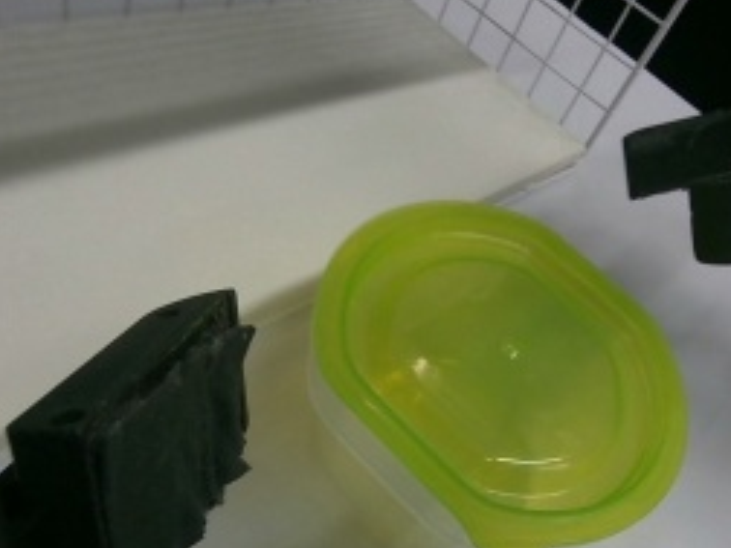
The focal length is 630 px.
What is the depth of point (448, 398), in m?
0.16
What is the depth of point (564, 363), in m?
0.18
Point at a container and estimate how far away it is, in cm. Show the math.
Location: (494, 378)
Edge pixels: (365, 223), (642, 516)
Apparent span = sqrt((642 - 365)**2 + (516 - 223)**2) = 403 px
Actual span ~ 10.2 cm
Depth = focal length * actual span / apparent span = 630 * 10.2 / 403 = 15.9 cm
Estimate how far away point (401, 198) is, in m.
0.26
